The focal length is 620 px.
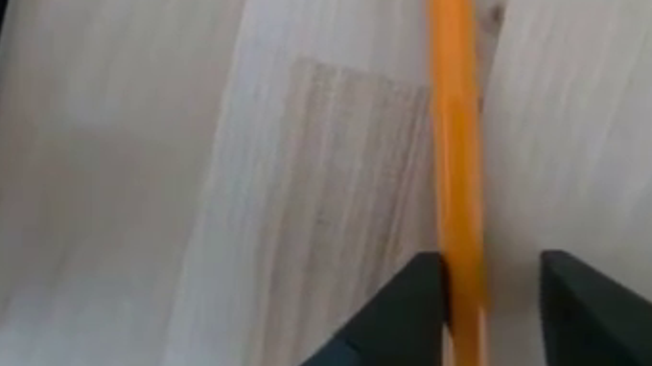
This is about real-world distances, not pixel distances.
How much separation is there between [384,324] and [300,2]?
6.5cm

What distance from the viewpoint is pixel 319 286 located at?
116 mm

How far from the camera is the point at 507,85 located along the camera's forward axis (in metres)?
0.105

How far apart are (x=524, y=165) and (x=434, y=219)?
0.060 feet

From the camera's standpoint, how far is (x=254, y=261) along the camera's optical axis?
0.392ft

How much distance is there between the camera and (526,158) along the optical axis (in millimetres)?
105

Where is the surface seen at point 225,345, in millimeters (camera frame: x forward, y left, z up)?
(121, 18, -30)

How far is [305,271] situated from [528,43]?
0.186 feet

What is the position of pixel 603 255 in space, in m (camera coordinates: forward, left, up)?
(0.101, -0.047, -0.013)

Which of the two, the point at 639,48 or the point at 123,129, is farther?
the point at 123,129

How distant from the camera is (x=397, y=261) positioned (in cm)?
11.2

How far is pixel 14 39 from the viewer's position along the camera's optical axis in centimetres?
13.4

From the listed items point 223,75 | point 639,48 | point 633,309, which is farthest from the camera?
point 223,75

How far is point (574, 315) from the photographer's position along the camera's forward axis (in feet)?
0.273

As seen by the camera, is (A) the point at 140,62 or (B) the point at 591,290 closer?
(B) the point at 591,290

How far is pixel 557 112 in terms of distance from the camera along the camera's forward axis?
10.3cm

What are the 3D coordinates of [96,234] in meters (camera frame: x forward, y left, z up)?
(0.129, 0.043, -0.010)

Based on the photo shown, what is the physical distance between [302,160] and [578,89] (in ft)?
0.166

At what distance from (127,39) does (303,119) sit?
38 millimetres

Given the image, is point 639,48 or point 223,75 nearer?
point 639,48

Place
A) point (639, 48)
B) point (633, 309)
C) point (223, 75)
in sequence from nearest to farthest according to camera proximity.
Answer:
point (633, 309) → point (639, 48) → point (223, 75)

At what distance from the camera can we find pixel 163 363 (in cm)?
12.5
